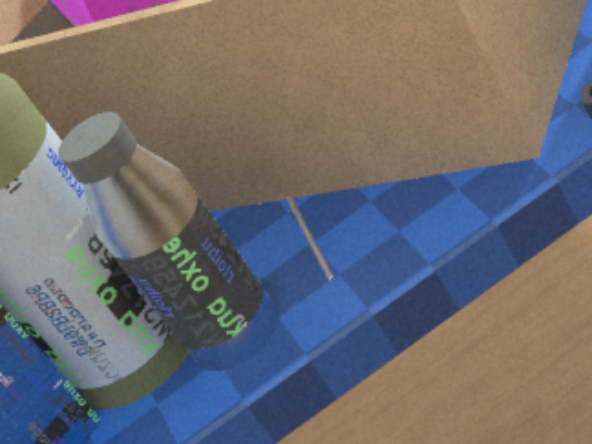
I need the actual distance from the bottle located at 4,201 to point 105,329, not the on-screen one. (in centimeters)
approx. 7.9 centimeters
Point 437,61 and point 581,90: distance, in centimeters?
approx. 7.4 centimeters
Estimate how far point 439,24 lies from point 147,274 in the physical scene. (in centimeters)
approx. 16.4 centimeters
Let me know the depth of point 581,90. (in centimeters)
approx. 68.4 centimeters
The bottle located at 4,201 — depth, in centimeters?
approx. 62.8 centimeters
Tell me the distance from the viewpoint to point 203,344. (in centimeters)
approx. 67.0 centimeters
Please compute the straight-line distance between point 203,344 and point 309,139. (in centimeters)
approx. 11.6 centimeters
